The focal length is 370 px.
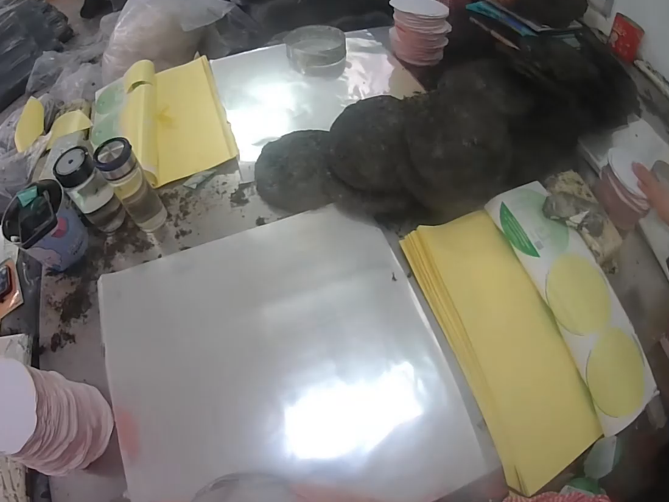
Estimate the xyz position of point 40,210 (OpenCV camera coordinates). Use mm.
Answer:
(-570, -81, 562)

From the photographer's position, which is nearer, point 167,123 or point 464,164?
point 464,164

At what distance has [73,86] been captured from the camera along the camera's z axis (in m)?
1.635

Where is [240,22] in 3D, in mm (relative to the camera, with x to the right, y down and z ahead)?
(-400, -1087, 1495)

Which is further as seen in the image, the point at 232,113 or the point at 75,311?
the point at 232,113

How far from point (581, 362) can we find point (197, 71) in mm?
1106

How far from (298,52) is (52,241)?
76.0 cm

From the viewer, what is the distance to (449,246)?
618 mm

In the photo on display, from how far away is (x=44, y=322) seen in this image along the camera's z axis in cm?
53.9

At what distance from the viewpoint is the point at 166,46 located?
5.208 ft

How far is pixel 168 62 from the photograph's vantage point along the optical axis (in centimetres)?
170.1

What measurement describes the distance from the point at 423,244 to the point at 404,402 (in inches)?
10.16

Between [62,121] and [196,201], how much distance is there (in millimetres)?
506

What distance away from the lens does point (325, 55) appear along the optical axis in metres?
0.894

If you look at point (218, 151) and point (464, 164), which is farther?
point (218, 151)

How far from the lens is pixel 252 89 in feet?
2.813

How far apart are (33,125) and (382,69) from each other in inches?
36.86

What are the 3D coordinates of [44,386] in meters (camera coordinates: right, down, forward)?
(-0.364, 0.181, 0.350)

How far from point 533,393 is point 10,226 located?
970mm

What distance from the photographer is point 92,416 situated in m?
0.433

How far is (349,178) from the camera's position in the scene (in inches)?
26.51
